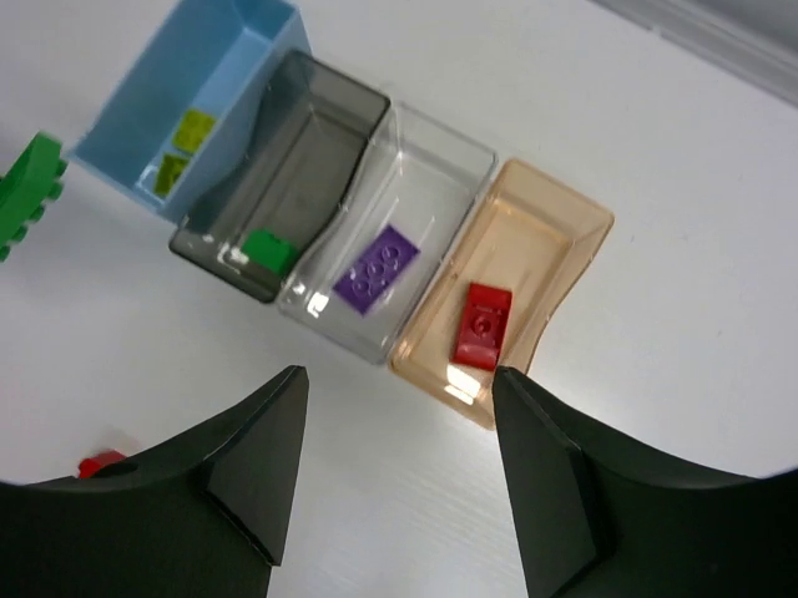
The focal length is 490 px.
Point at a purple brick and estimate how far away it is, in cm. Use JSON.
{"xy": [369, 277], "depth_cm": 35.5}
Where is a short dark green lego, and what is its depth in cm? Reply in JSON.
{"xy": [267, 249], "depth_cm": 34.5}
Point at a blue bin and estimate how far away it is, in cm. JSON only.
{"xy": [212, 59], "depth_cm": 38.0}
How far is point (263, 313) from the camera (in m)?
0.375
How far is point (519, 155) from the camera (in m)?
0.387
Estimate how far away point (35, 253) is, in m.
0.380
